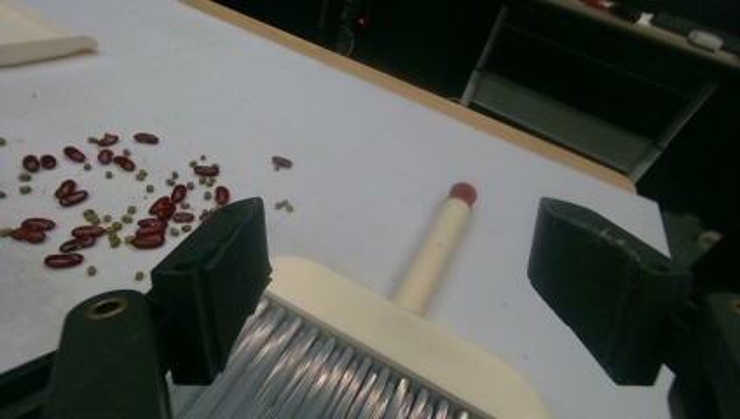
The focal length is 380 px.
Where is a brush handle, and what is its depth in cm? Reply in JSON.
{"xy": [417, 285], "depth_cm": 24.0}
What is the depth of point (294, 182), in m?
0.291
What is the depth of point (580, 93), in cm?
147.7
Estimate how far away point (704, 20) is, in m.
1.038
